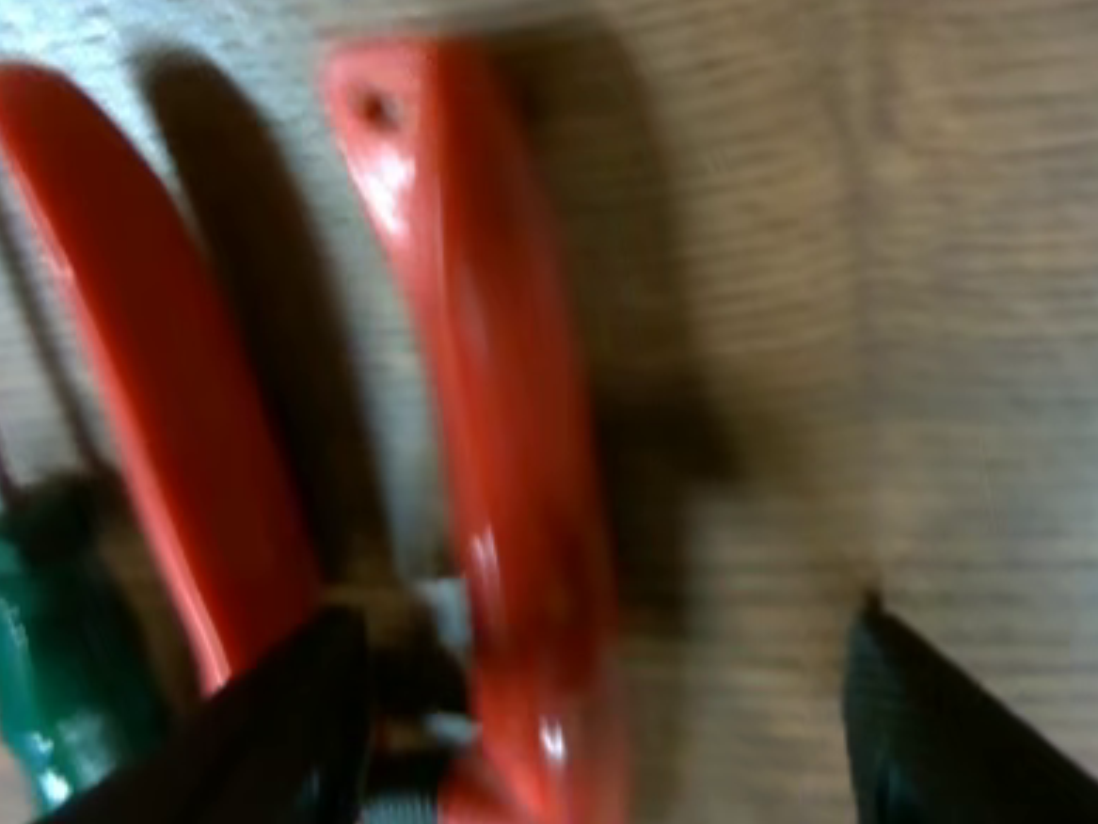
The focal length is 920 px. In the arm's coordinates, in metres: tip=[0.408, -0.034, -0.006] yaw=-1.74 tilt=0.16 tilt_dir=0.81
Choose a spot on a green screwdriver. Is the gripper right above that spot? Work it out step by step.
Green screwdriver: pixel (21, 616)
Spot straight below the gripper: (608, 651)
Error right in the picture ≈ -0.065 m
Error up in the picture ≈ -0.001 m
Picture right, in the arm's axes = (cos(yaw), sin(yaw)) = (cos(-1.74), sin(-1.74)) = (-0.168, -0.986)
Picture up, in the arm's axes = (-sin(yaw), cos(yaw)) = (0.986, -0.168)
Move = error right × picture right + error up × picture up = -0.065 × (-0.168, -0.986) + (-0.001) × (0.986, -0.168) = (0.010, 0.064) m
Goal = tip + move = (0.408, -0.034) + (0.010, 0.064) = (0.418, 0.030) m
Length of the move = √(0.010² + 0.064²) = 0.065 m
Lined up (within 0.02 m)? 0.065 ≥ 0.02, so no
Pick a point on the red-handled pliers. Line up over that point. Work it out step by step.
Red-handled pliers: pixel (492, 348)
Spot straight below the gripper: (608, 651)
Error right in the picture ≈ -0.010 m
Error up in the picture ≈ 0.035 m
Picture right, in the arm's axes = (cos(yaw), sin(yaw)) = (cos(-1.74), sin(-1.74)) = (-0.168, -0.986)
Picture up, in the arm's axes = (-sin(yaw), cos(yaw)) = (0.986, -0.168)
Move = error right × picture right + error up × picture up = -0.010 × (-0.168, -0.986) + 0.035 × (0.986, -0.168) = (0.036, 0.004) m
Goal = tip + move = (0.408, -0.034) + (0.036, 0.004) = (0.444, -0.030) m
Length of the move = √(0.036² + 0.004²) = 0.036 m
Lined up before moving (within 0.02 m)? 0.036 ≥ 0.02, so no
